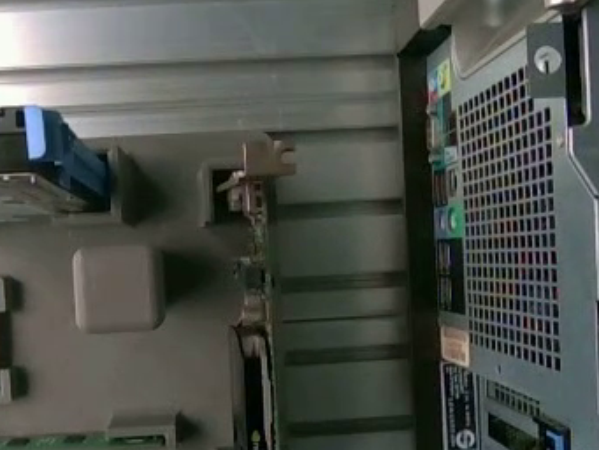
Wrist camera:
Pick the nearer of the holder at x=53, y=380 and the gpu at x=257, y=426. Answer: The gpu.
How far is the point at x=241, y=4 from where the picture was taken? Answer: About 38.2 centimeters.
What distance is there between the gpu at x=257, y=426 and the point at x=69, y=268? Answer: About 13.8 centimeters.
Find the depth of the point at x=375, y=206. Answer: About 38.6 centimeters.
